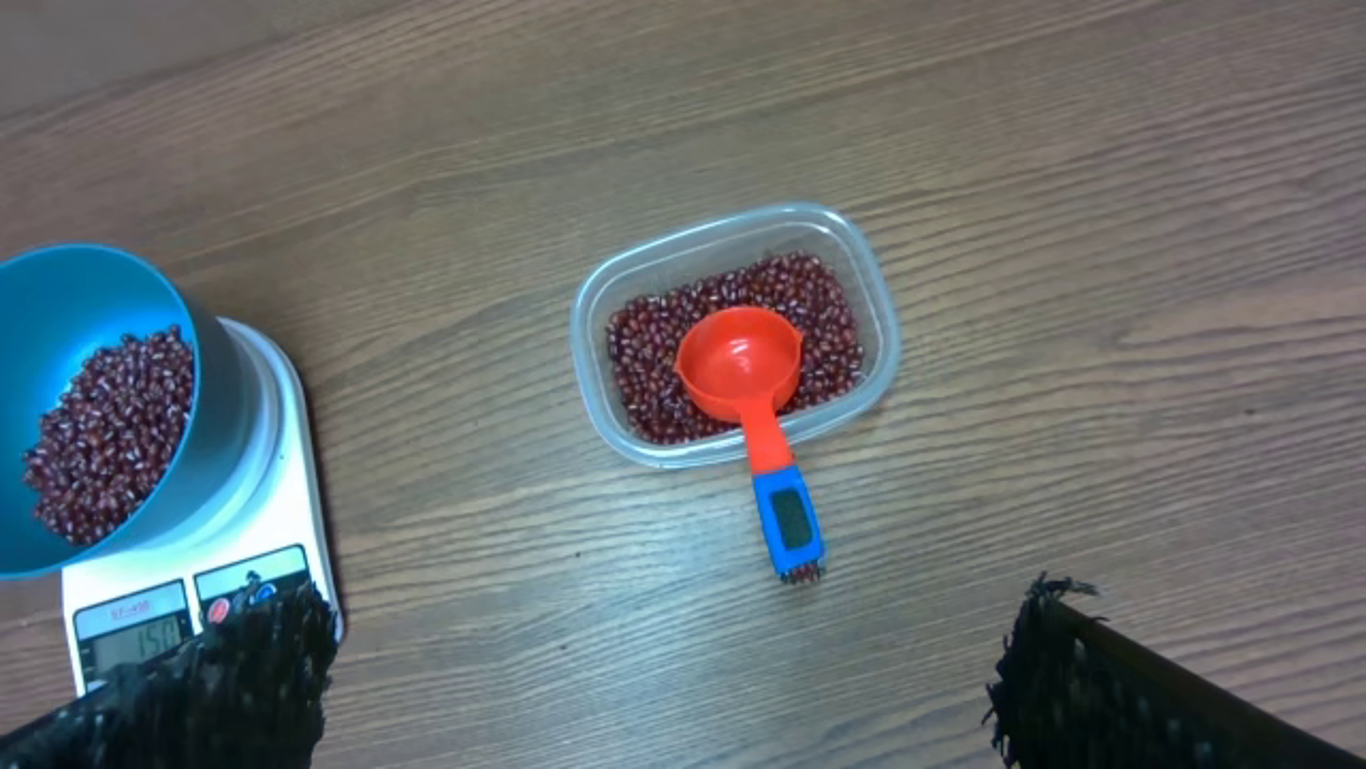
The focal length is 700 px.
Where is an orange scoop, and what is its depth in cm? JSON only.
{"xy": [737, 364], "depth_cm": 38.4}
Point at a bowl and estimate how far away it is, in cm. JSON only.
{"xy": [88, 295], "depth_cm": 38.9}
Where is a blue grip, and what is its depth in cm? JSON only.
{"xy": [790, 522], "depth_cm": 29.6}
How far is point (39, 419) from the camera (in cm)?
39.9
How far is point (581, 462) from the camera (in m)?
0.412
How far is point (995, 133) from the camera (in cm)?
43.8
